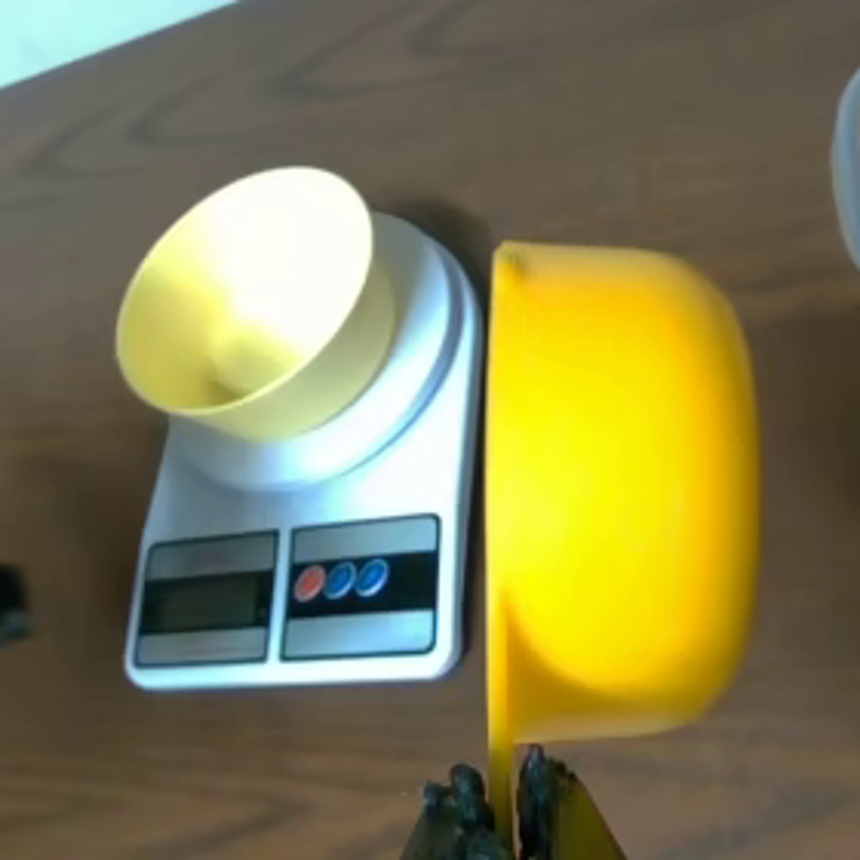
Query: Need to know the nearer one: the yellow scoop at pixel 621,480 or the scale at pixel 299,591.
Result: the yellow scoop
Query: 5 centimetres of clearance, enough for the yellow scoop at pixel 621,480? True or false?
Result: true
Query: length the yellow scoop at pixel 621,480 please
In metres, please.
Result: 0.053 metres
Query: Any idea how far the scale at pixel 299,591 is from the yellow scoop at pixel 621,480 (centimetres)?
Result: 31.7 centimetres
